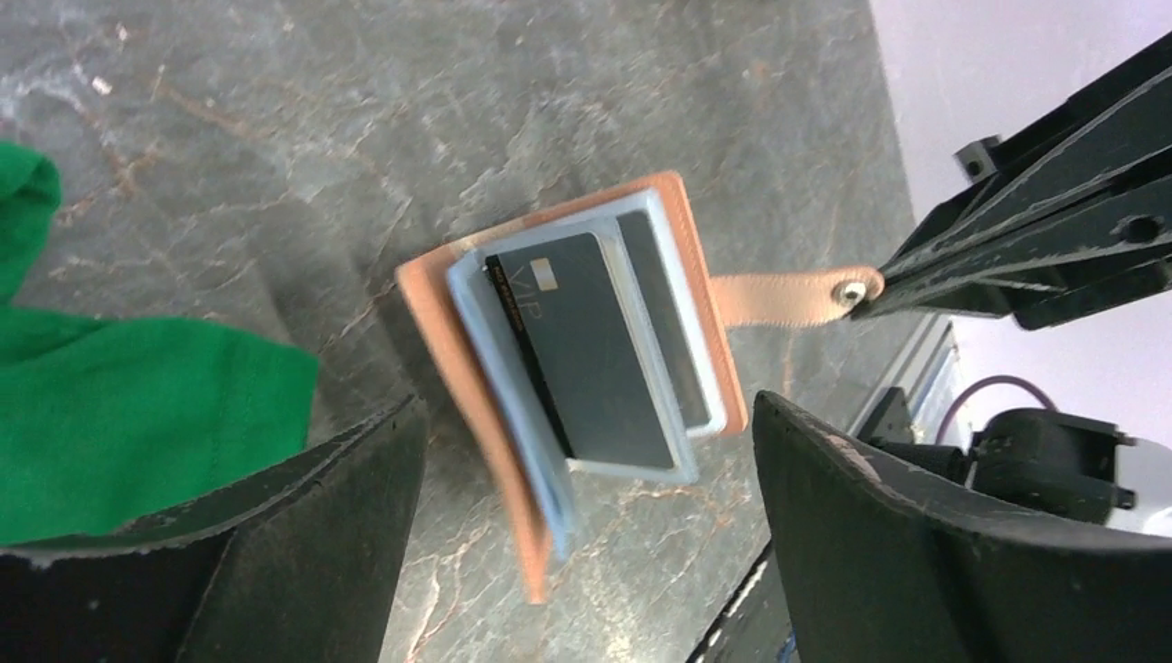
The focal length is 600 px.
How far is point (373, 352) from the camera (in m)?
0.194
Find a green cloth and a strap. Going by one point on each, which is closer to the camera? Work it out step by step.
Green cloth: pixel (156, 404), depth ≈ 14.6 cm
Strap: pixel (799, 297), depth ≈ 20.4 cm
Compare the depths: 14.6 < 20.4
Closer to the camera: green cloth
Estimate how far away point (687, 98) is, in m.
0.331
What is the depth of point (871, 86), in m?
0.543
